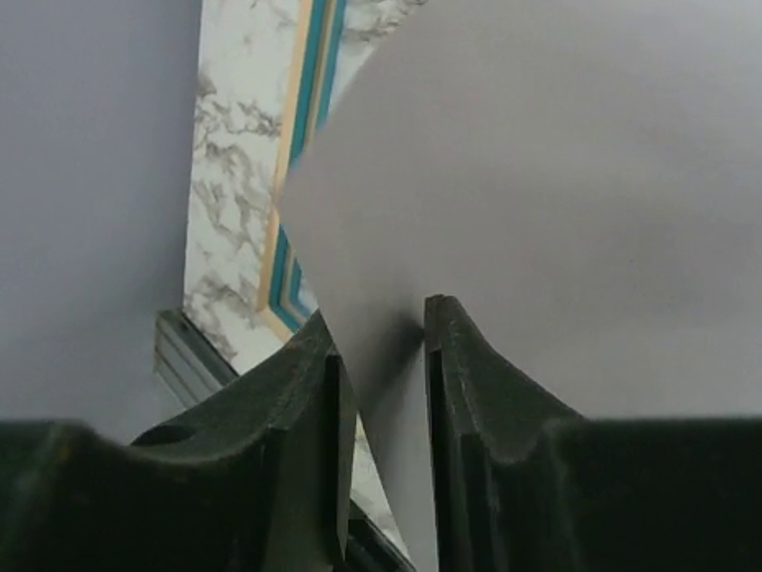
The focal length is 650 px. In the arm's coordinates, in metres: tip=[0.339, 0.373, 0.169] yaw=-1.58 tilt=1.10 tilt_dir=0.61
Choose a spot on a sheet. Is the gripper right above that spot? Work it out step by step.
Sheet: pixel (651, 142)
Where the gripper would land: (686, 263)
Offset right in the image ≈ -0.013 m
Offset up in the image ≈ 0.046 m
Image right, in the arm's axes = (cos(yaw), sin(yaw)) = (cos(-1.58), sin(-1.58)) = (-0.009, -1.000)
Image up, in the arm's axes = (-sin(yaw), cos(yaw)) = (1.000, -0.009)
Move = offset right * image right + offset up * image up = -0.013 * (-0.009, -1.000) + 0.046 * (1.000, -0.009) = (0.046, 0.013) m
New position = tip + move = (0.339, 0.373) + (0.046, 0.013) = (0.385, 0.386) m
Length of the move = sqrt(0.046^2 + 0.013^2) = 0.048 m
Lined up (within 0.02 m)? 0.048 >= 0.02, so no
